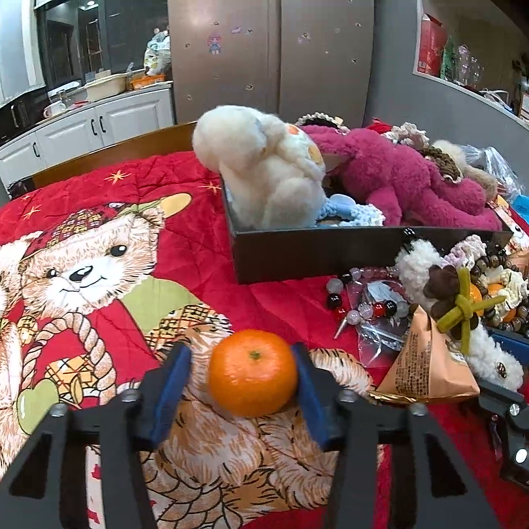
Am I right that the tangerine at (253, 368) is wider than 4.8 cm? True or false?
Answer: False
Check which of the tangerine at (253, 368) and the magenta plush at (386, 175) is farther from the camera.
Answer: magenta plush
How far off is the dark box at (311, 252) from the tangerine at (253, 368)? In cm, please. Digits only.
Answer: 7.5
